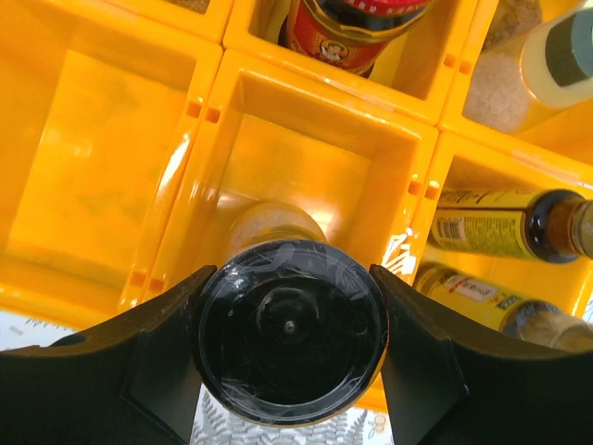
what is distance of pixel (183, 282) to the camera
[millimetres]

120

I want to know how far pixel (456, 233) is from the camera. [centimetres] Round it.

23

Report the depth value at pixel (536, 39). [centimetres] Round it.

19

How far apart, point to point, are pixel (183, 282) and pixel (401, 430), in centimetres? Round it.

8

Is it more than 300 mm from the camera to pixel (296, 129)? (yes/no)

No

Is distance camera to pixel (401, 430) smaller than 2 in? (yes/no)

No

